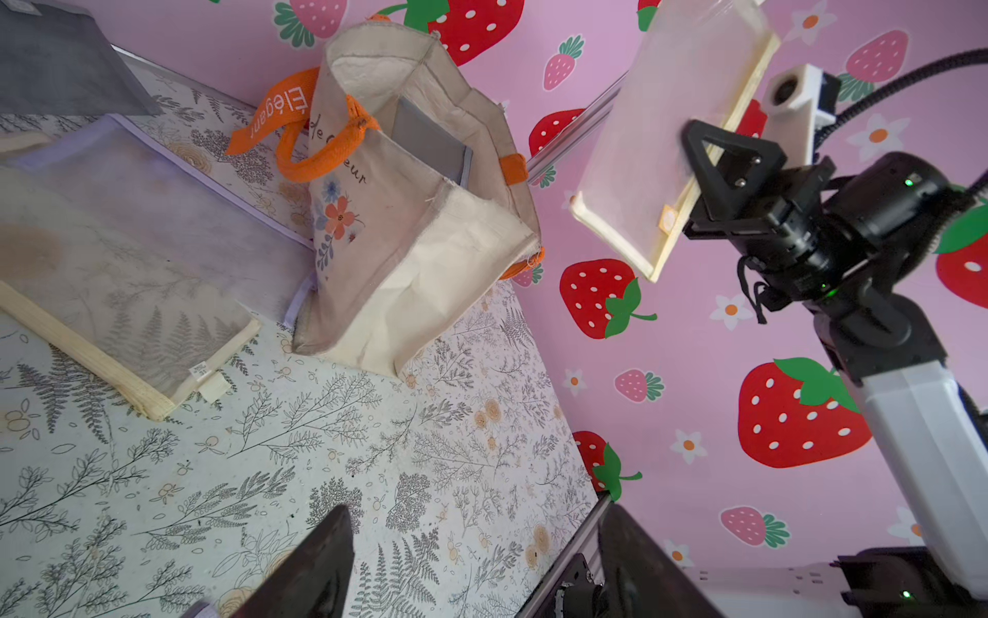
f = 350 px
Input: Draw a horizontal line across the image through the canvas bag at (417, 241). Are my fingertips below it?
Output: Yes.
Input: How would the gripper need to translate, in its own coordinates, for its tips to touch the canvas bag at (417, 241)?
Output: Move the gripper 59 mm to the left, 7 mm up and 244 mm forward.
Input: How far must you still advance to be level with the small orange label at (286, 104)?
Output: Roughly 360 mm ahead of the tips.
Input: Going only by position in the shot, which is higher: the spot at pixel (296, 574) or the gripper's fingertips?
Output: The gripper's fingertips are higher in the shot.
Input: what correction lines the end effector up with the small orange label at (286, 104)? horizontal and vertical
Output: Jog 207 mm to the left and 114 mm up.
